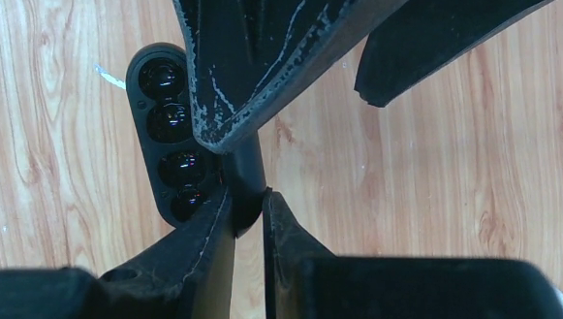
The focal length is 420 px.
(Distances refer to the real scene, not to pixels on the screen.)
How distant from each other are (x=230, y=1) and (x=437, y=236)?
0.273m

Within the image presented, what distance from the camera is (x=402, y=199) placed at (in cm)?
29.8

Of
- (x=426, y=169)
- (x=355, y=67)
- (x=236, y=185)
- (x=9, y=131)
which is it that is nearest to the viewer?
(x=236, y=185)

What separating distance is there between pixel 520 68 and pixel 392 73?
0.215 meters

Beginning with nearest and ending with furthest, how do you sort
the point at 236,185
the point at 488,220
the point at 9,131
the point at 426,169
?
the point at 236,185, the point at 9,131, the point at 426,169, the point at 488,220

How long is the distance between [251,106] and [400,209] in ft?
0.757

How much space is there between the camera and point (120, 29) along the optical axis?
0.227 metres

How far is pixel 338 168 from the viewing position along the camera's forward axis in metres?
0.280

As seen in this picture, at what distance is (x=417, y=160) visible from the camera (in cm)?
29.9

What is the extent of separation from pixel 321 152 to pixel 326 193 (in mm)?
27

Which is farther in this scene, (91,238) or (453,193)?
(453,193)

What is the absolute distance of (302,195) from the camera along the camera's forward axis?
27.3cm

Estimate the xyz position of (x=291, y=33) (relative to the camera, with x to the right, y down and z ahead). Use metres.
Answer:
(0.002, -0.023, 0.074)

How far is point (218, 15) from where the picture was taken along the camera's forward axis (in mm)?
89

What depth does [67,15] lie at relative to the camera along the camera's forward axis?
21.8 centimetres

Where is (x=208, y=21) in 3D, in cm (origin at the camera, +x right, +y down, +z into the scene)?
(-1.6, -3.1, 9.2)

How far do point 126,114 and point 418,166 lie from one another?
19.9 centimetres

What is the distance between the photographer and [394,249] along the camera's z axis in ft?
0.982

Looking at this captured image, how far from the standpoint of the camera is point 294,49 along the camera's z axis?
0.246ft

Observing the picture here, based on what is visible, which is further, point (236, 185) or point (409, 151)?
point (409, 151)

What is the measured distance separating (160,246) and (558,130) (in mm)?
356

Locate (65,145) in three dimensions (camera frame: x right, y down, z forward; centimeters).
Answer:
(-11.9, -0.7, 22.3)

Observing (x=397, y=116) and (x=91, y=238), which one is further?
(x=397, y=116)
